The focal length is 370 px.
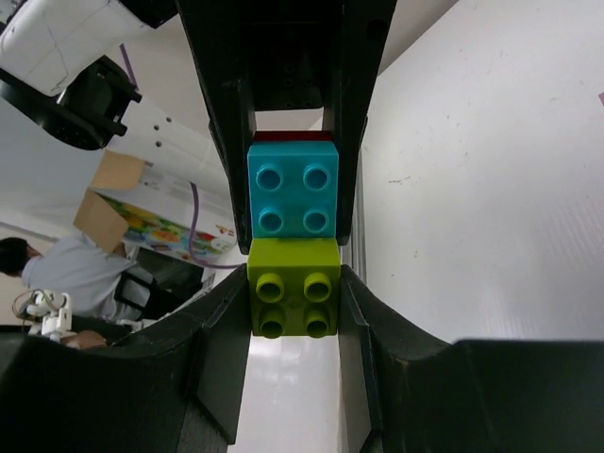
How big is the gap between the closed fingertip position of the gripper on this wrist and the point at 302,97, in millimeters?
90

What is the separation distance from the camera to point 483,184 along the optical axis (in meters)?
0.40

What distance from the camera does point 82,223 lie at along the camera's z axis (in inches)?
34.17

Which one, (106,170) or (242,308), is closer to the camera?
(242,308)

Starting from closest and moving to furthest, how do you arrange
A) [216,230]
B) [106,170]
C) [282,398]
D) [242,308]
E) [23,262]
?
[242,308] < [282,398] < [106,170] < [216,230] < [23,262]

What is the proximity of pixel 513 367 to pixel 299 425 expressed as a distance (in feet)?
1.71

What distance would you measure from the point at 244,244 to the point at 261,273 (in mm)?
30

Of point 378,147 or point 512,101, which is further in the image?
point 378,147

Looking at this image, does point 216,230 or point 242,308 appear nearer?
point 242,308

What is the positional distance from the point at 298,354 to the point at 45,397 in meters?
0.54

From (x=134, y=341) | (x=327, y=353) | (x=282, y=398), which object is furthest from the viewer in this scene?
(x=282, y=398)

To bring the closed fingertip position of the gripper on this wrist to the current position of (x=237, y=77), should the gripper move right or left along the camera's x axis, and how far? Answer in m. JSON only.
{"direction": "left", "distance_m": 0.020}

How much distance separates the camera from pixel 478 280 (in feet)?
1.19

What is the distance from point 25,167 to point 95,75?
2.42m

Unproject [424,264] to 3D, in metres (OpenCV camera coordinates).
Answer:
(0.131, 0.047, 0.425)

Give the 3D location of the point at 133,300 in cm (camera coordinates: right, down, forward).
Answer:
(-112.0, 48.6, 233.1)

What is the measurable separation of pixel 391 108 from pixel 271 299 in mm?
549

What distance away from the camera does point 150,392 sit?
2.14 inches

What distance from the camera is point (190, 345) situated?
7.1 cm

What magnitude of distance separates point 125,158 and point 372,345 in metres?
0.86

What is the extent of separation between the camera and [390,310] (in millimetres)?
94

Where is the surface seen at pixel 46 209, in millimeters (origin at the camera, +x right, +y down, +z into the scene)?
(-1864, -98, 2590)

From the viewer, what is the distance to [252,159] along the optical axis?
0.420ft

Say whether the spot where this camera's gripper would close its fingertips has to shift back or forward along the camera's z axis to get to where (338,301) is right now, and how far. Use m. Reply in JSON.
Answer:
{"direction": "back", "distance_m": 0.020}

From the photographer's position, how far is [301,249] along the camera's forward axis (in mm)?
132

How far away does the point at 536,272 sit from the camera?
319 mm

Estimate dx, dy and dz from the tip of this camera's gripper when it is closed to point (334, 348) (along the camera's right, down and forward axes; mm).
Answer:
(38, 146, 341)
